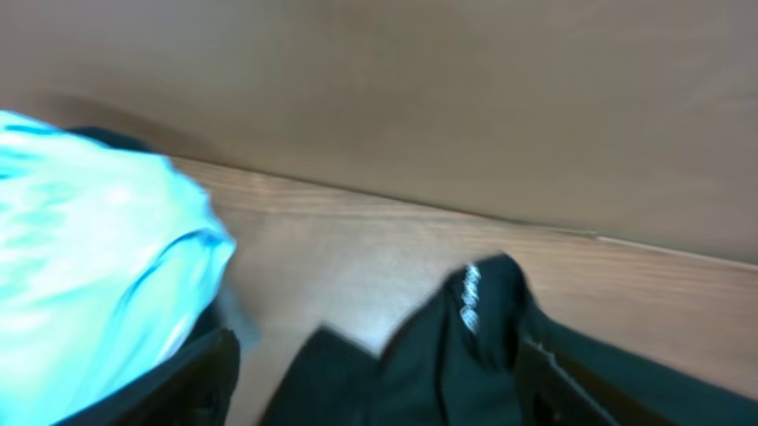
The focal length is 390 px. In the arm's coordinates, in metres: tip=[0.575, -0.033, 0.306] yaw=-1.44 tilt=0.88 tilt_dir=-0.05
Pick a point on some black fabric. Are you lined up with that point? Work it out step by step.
Black fabric: pixel (438, 382)
Where the gripper would land, going straight down: (311, 370)
Gap right in the image: about 0.131 m
Gap up in the image: about -0.010 m
Image right, in the arm's axes = (cos(yaw), sin(yaw)) = (cos(-1.44), sin(-1.44)) = (0.130, -0.991)
Image up, in the arm's axes = (-sin(yaw), cos(yaw)) = (0.991, 0.130)
Move = gap right * image right + gap up * image up = 0.131 * (0.130, -0.991) + (-0.010) * (0.991, 0.130) = (0.007, -0.131) m
New position = tip + move = (0.575, -0.033) + (0.007, -0.131) = (0.582, -0.164) m
Distance to move = sqrt(0.007^2 + (-0.131)^2) = 0.131 m
Lined up (within 0.02 m)? 0.131 >= 0.02, so no
